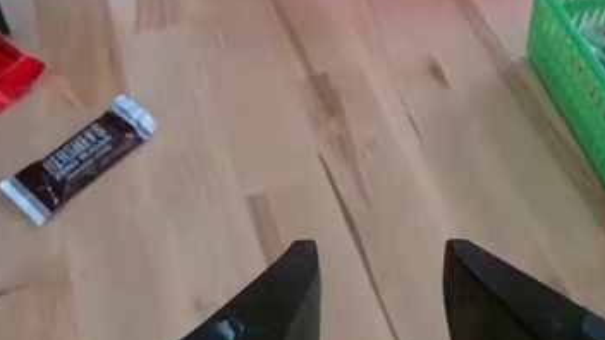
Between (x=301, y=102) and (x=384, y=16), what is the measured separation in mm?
84

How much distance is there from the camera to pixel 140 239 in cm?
27.5

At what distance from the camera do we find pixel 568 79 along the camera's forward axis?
0.946 feet

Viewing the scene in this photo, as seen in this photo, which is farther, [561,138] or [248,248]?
[561,138]

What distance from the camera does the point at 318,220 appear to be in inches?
10.97

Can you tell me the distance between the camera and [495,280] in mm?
84

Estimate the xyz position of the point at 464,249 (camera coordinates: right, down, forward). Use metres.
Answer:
(0.029, 0.014, 0.099)

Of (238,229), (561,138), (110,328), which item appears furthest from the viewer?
(561,138)

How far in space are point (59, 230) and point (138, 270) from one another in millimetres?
45

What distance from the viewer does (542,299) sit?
7.7 cm

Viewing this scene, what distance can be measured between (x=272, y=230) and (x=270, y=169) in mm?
35

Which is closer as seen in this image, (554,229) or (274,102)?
(554,229)

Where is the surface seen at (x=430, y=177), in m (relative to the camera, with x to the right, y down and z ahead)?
(0.067, 0.004, 0.289)

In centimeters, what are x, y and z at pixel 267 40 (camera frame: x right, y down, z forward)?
(-2.0, -7.8, 33.9)

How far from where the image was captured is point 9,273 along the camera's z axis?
0.881ft

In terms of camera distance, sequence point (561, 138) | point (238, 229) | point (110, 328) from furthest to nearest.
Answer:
point (561, 138)
point (238, 229)
point (110, 328)

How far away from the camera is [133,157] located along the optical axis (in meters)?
0.299

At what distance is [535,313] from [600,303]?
0.710 feet

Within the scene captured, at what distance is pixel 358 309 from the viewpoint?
0.838ft

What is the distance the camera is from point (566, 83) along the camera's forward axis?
29.1 cm

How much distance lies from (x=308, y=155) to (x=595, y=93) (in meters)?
0.146

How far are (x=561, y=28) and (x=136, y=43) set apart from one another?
23.7 cm
